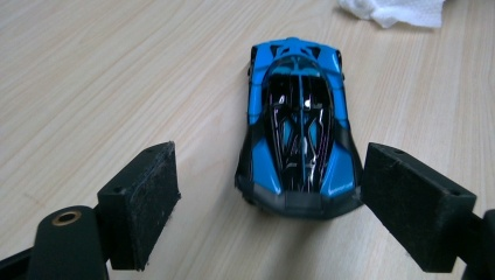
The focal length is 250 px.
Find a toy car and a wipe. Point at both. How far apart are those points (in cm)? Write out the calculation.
Toy car: pixel (298, 173), depth ≈ 12.8 cm
Wipe: pixel (418, 13), depth ≈ 23.1 cm
Offset in the image plane ≈ 18.7 cm
Depth offset = 23.1 - 12.8 = 10.3 cm
Total distance = √(offset in the image plane² + depth offset²) = √(18.7² + 10.3²) = 21.3 cm
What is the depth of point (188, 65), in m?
0.216
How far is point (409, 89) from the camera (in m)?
0.195
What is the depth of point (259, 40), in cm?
23.1
